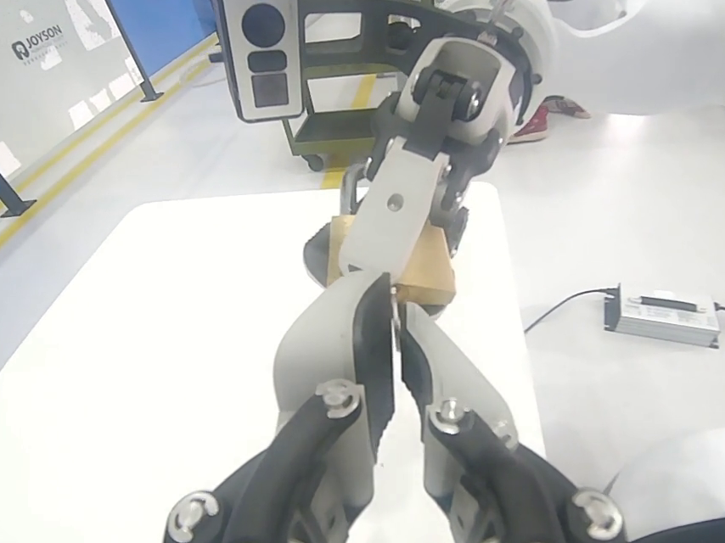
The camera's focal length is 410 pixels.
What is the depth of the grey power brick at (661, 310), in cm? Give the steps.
Actual span ≈ 13.4 cm
Opposite edges: (659, 339), (664, 291)
Span in pixels = sqrt((664 - 659)^2 + (339 - 291)^2) = 48 px
Depth = focal length * actual span / span in pixels = 410 * 13.4 / 48 = 114.5 cm
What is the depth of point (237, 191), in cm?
191.0
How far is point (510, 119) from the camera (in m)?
0.189
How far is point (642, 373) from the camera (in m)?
1.048
